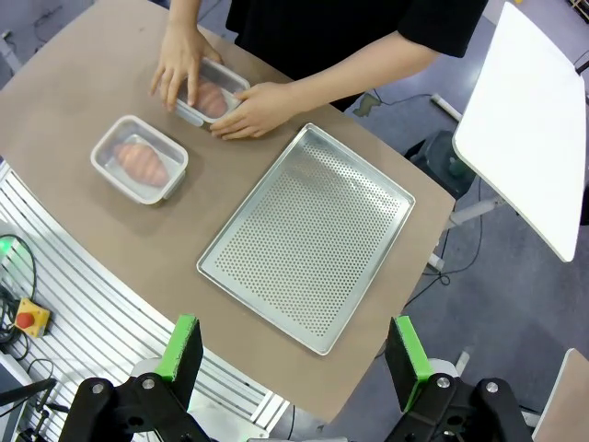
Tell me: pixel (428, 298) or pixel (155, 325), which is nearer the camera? pixel (155, 325)
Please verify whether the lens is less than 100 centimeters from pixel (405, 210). yes
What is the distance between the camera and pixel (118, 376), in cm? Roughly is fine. 66 centimeters
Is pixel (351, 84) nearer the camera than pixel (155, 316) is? yes
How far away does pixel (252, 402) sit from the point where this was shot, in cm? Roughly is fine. 70 centimeters
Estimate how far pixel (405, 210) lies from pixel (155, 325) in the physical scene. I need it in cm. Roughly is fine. 63 centimeters
